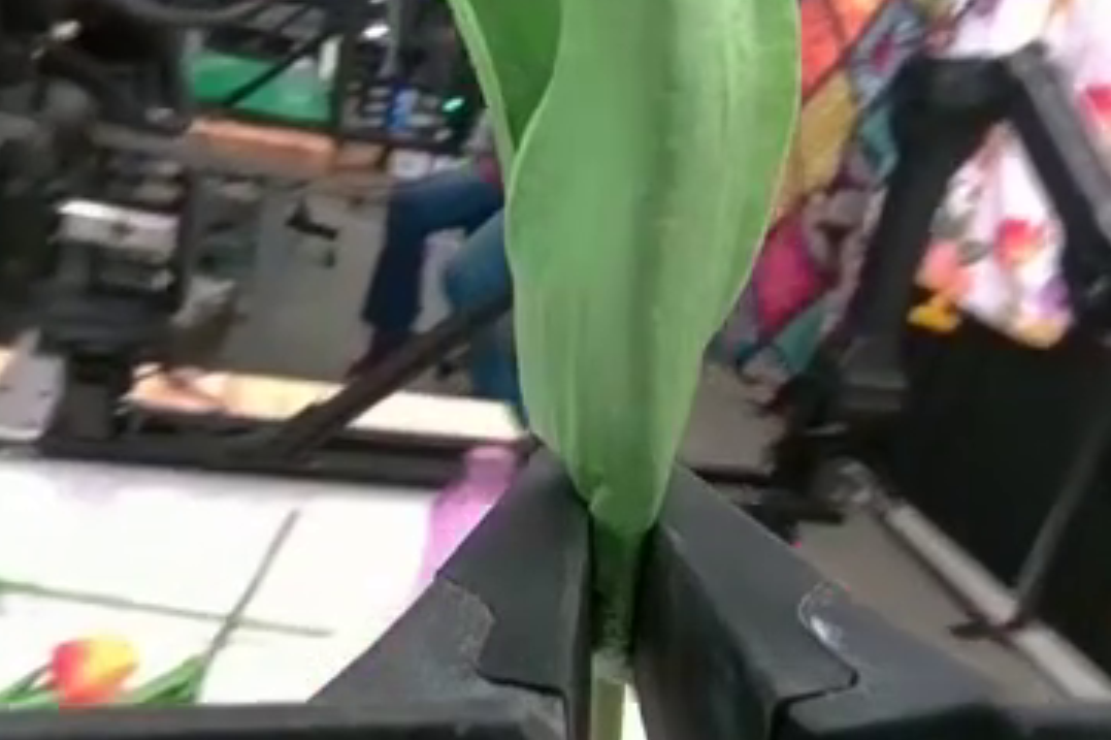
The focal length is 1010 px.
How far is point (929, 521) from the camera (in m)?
2.838
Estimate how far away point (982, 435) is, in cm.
265.1
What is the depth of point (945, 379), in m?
2.760
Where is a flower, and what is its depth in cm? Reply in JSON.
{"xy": [94, 661], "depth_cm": 51.8}
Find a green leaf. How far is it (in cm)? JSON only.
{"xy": [651, 147], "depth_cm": 8.3}
